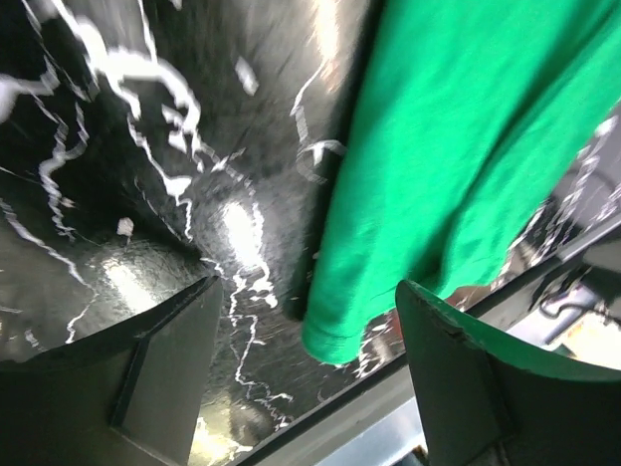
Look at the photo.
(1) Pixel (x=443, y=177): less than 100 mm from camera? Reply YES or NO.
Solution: NO.
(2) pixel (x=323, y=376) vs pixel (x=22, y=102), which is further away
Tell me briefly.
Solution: Pixel (x=323, y=376) is more distant.
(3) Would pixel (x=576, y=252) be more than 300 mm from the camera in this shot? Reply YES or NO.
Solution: YES.
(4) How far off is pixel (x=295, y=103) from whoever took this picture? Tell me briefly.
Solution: It's 126 mm away.
